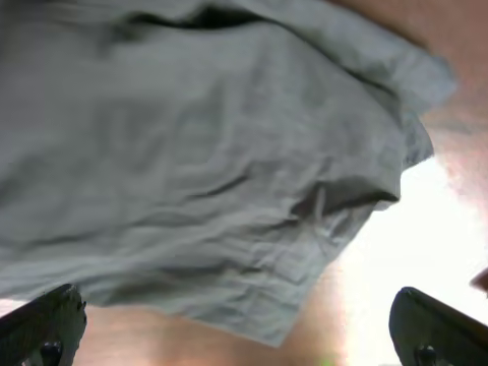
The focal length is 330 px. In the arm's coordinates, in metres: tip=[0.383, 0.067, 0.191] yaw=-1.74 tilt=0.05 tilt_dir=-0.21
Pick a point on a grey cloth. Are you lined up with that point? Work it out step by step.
Grey cloth: pixel (169, 143)
Spot straight below the gripper: (237, 135)
Offset right in the picture: about -0.059 m
Offset up in the picture: about -0.008 m
Picture right, in the arm's axes = (cos(yaw), sin(yaw)) = (cos(-1.74), sin(-1.74)) = (-0.168, -0.986)
Picture up, in the arm's axes = (-sin(yaw), cos(yaw)) = (0.986, -0.168)
Move = offset right * picture right + offset up * picture up = -0.059 * (-0.168, -0.986) + (-0.008) * (0.986, -0.168) = (0.002, 0.060) m
New position = tip + move = (0.383, 0.067) + (0.002, 0.060) = (0.385, 0.127) m
Distance to move = sqrt(0.002^2 + 0.060^2) = 0.060 m
Lined up (within 0.02 m)? 0.060 >= 0.02, so no
